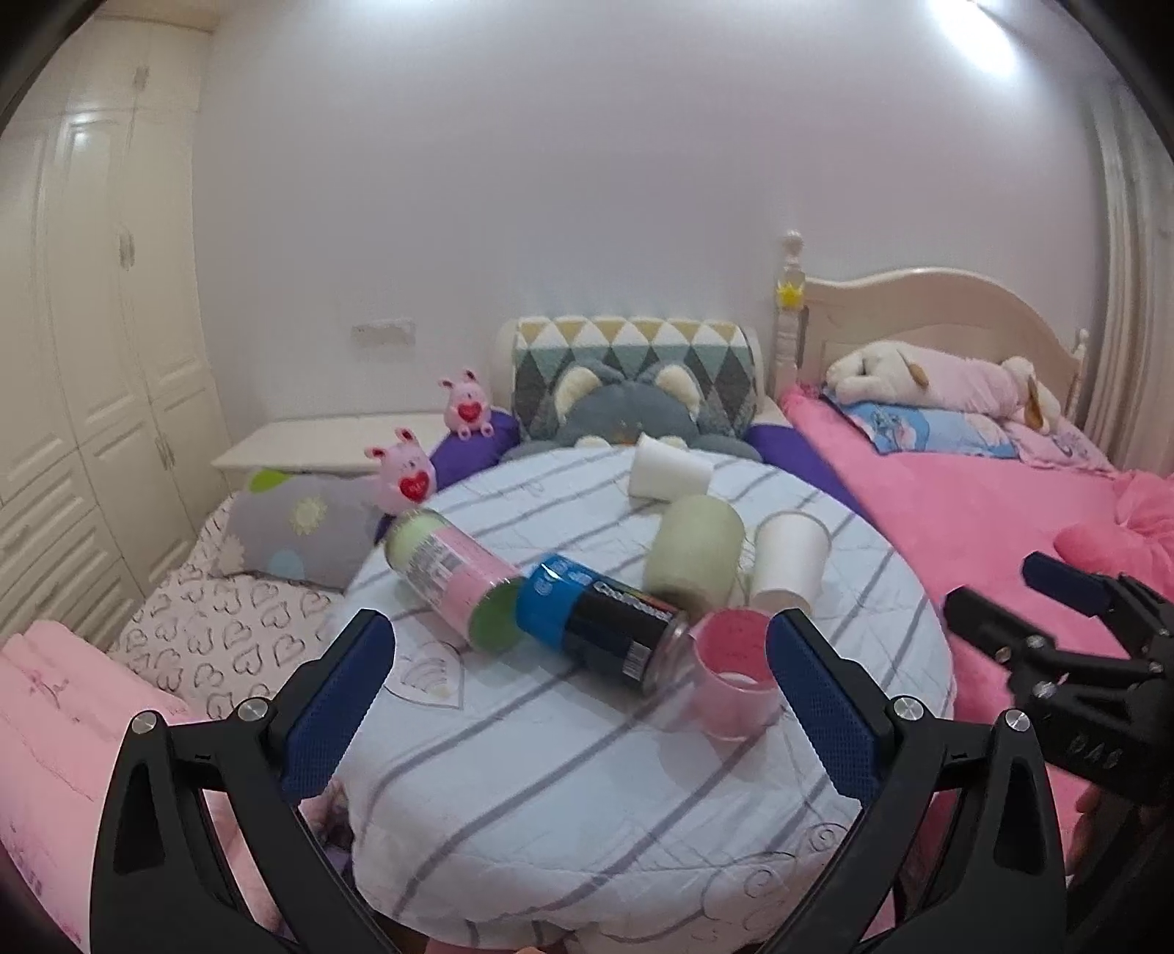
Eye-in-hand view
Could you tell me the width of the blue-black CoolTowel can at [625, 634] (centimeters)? Around 5.9 cm, I'd say.
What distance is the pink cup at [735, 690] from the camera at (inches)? It's about 8.6 in away.
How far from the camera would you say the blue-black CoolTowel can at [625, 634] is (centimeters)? I'd say 27.0 cm.
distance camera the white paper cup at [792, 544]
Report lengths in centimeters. 33.0 cm from the camera.
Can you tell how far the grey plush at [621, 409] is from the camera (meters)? It's 1.055 m away.
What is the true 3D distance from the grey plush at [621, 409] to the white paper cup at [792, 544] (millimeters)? Somewhere around 762 mm.
